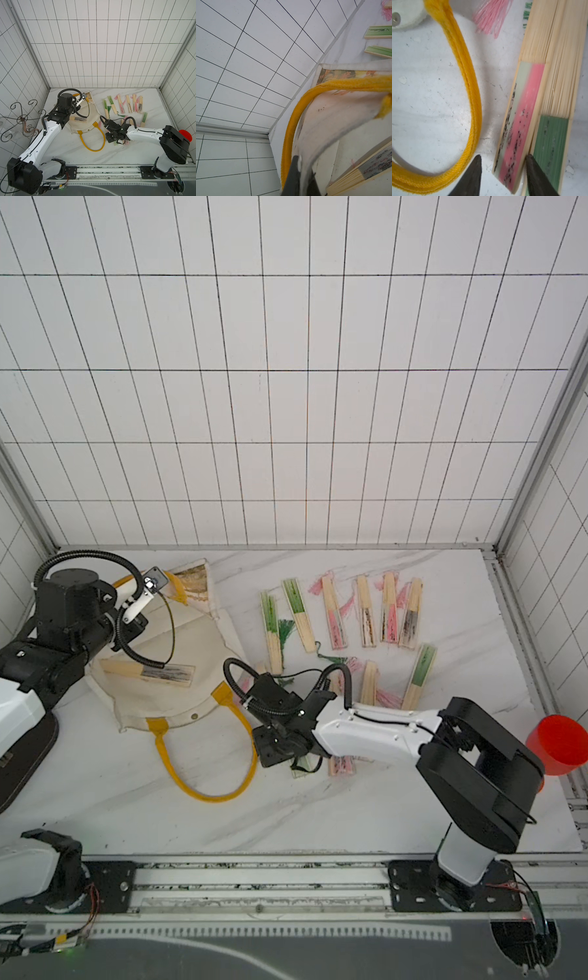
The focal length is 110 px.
- Report the depth value at the pink fan at (x=520, y=118). Use inches.
- 3.5 inches
- Measure the pink fan at (x=520, y=118) to the green fan at (x=551, y=135), straight line. Use inches.
- 1.1 inches
- Tell me how far into the scene the green fan at (x=551, y=135) sits, measured from the camera. Use inches.
- 3.3 inches
